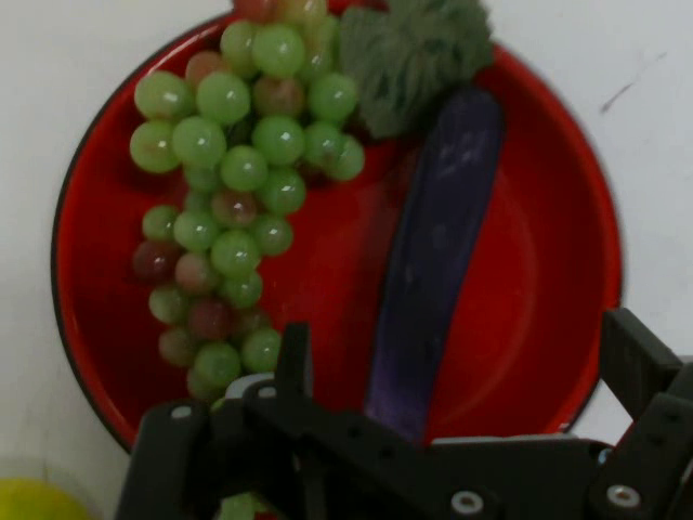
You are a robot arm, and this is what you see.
the point at <5, 125>/the point at <286, 196> closer to camera ... The point at <286, 196>
the long dark purple eggplant @ <434, 272> depth estimate ... 27 cm
the point at <106, 208> z distance from camera ... 28 cm
the point at <52, 476> range from camera ... 29 cm
the point at <171, 17> camera depth ... 37 cm
depth at the point at <344, 16> ... 27 cm
